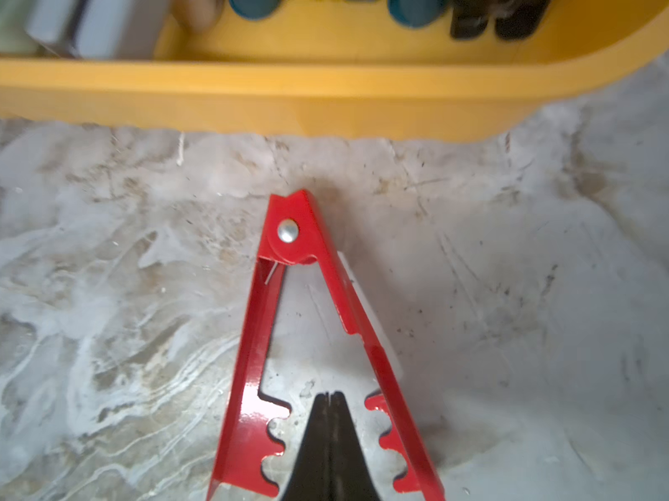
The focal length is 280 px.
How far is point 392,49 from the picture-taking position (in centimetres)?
15.0

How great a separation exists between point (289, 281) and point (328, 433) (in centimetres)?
8.7

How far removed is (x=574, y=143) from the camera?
141 millimetres

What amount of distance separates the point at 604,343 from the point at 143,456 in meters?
0.245

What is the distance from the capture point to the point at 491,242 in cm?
14.2

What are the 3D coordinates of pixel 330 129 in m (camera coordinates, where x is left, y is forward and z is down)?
(0.002, 0.126, -0.051)

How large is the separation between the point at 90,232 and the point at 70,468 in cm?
12.9

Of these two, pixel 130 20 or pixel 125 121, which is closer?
pixel 130 20

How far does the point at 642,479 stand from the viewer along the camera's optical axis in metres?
0.130

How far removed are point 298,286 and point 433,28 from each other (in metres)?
0.146

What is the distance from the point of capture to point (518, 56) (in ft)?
0.469

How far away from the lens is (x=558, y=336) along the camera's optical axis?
0.137 m

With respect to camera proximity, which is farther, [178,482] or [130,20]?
[178,482]

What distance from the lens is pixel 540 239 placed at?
140 millimetres

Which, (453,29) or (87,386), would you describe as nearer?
(453,29)

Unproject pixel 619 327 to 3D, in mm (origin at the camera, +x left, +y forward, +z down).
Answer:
(-134, 134, 34)

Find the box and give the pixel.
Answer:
[325,108]

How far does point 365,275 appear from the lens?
14.8 centimetres
